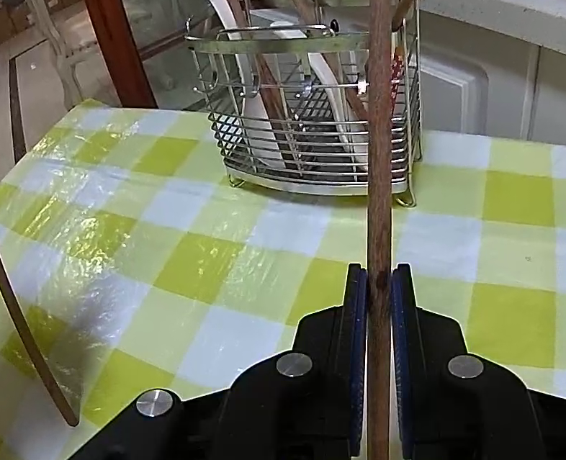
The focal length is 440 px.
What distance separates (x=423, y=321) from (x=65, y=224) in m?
0.399

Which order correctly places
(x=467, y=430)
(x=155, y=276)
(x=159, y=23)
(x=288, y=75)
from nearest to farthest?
(x=467, y=430), (x=288, y=75), (x=155, y=276), (x=159, y=23)

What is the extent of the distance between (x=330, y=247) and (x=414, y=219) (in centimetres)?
6.6

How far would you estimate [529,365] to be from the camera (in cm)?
22.2

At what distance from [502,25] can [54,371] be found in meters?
0.512

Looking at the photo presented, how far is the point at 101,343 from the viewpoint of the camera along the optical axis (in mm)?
305

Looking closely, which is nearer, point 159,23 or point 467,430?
point 467,430

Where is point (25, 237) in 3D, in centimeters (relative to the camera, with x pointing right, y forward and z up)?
(-27.3, 41.2, -1.6)

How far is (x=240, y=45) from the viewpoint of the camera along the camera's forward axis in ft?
0.846

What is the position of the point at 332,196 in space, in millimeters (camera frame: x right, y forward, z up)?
(39, 353, 27)

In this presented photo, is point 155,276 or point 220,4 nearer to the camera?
point 220,4

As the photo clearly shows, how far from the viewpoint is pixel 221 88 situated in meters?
0.300

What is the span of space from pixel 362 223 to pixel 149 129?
0.292 meters

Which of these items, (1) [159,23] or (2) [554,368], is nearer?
(2) [554,368]

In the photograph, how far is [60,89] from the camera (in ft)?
8.649

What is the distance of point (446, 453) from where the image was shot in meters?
0.069

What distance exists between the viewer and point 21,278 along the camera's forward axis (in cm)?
37.0

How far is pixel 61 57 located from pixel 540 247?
214.8cm

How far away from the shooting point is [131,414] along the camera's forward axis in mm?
73

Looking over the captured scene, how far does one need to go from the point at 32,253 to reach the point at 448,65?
1.746ft

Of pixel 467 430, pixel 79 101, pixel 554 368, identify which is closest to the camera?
pixel 467 430

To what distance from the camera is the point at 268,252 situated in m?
0.330

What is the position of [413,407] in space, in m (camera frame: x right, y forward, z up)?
(0.022, 0.075, -0.033)
